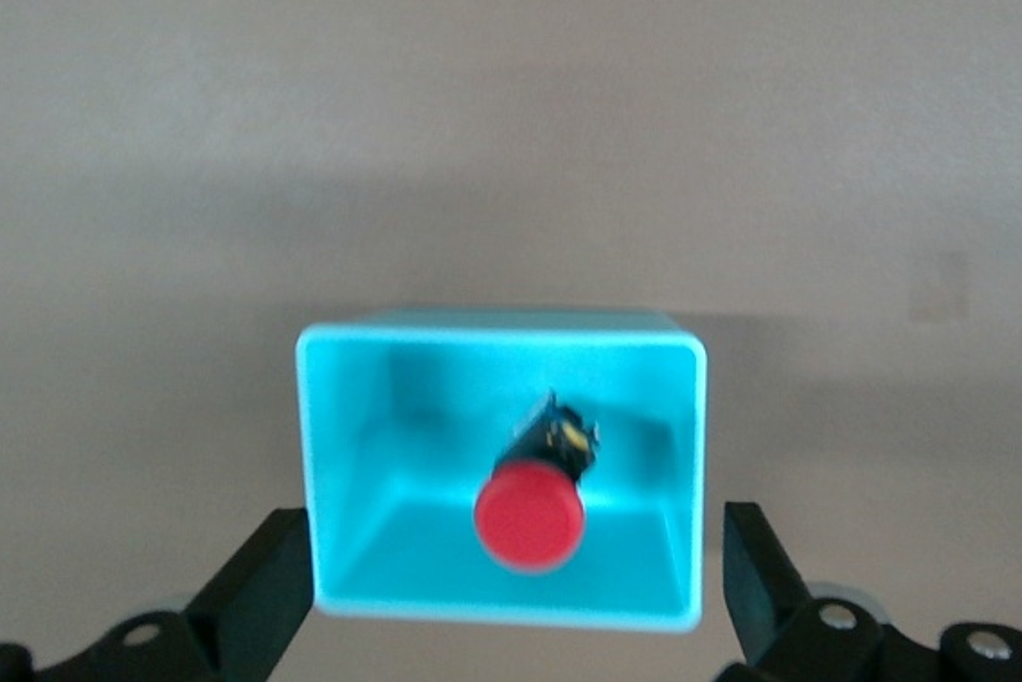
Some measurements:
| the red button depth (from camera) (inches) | 9.3 |
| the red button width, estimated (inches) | 1.5 |
